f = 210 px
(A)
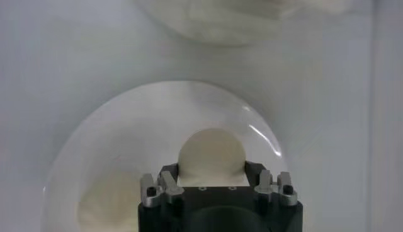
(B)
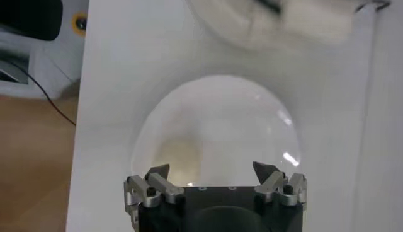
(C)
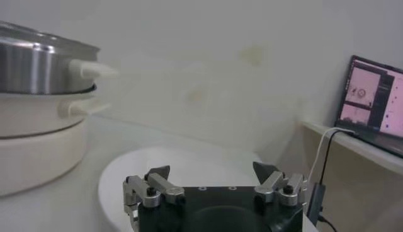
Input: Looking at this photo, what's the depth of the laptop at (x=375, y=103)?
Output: Depth: 0.729m.
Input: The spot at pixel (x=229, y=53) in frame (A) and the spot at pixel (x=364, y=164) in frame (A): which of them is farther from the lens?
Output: The spot at pixel (x=364, y=164) in frame (A) is farther.
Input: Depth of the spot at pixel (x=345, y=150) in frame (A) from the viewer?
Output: It's about 0.377m away.
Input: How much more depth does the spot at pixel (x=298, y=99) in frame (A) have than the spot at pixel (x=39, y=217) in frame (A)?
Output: Just about 0.103m.
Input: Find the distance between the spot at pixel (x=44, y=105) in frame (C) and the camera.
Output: It's 0.275m away.
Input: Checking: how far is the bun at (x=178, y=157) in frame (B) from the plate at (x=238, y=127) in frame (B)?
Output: roughly 0.127m
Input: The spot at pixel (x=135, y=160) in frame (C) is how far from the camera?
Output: Around 0.434m.
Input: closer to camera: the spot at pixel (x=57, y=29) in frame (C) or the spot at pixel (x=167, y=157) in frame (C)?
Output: The spot at pixel (x=167, y=157) in frame (C), it seems.
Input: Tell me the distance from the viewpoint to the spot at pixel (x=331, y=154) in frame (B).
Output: Roughly 0.457m from the viewpoint.
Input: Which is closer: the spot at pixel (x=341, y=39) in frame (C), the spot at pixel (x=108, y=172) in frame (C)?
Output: The spot at pixel (x=108, y=172) in frame (C) is closer to the camera.
